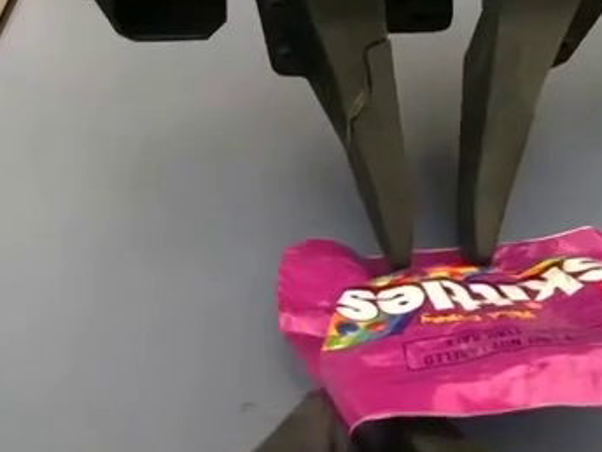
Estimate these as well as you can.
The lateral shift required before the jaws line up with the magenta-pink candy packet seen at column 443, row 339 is 1.2 cm right.
